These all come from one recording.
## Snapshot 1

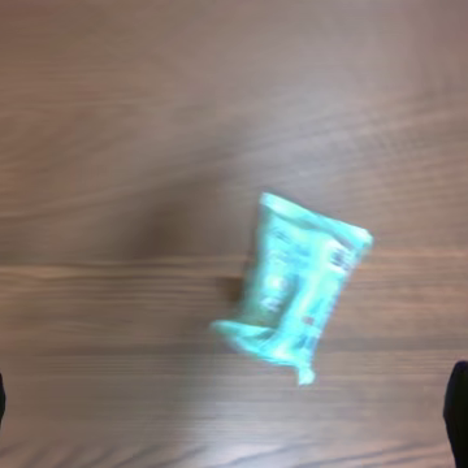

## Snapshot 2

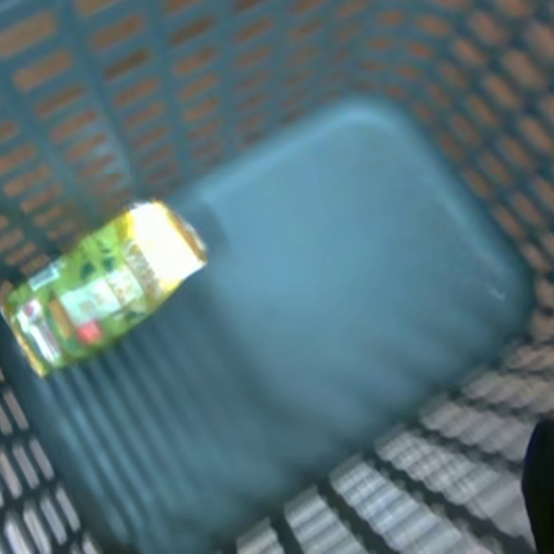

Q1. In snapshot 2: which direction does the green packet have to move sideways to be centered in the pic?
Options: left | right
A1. right

